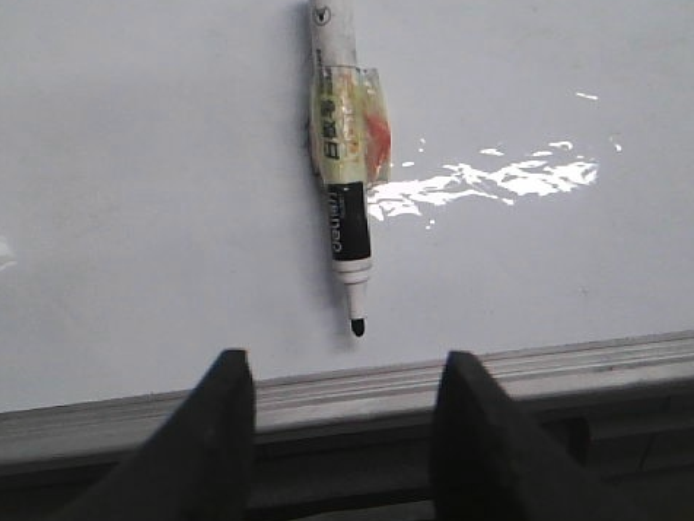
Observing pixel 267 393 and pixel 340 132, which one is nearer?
pixel 340 132

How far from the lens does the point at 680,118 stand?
0.929ft

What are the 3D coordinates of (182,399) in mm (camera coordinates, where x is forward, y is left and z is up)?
(288, 64, -54)

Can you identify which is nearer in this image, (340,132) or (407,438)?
(340,132)

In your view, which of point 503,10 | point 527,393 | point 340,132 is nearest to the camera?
point 340,132

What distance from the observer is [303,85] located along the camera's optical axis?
0.273 m

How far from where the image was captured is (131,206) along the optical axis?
0.904 feet

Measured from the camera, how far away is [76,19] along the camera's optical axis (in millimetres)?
264

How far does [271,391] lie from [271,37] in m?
0.138

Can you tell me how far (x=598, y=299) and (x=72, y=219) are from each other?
209 mm

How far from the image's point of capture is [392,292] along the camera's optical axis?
287mm

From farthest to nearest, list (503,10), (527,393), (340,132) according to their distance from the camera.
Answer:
(527,393) → (503,10) → (340,132)

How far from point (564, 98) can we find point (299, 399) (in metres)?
0.158

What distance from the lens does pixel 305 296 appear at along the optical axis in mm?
285

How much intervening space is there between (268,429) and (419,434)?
2.34 inches

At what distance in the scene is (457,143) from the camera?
11.00 inches

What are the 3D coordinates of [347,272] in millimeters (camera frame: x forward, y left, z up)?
(261, 0, -4)

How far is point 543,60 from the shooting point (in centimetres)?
27.7

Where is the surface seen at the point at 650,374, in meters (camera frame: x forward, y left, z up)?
(0.296, -0.122, -0.045)

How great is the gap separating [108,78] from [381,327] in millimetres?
142

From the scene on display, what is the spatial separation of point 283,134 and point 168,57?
5.2 cm

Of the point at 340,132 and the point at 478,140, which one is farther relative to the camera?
the point at 478,140

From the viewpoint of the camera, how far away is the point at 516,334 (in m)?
0.292
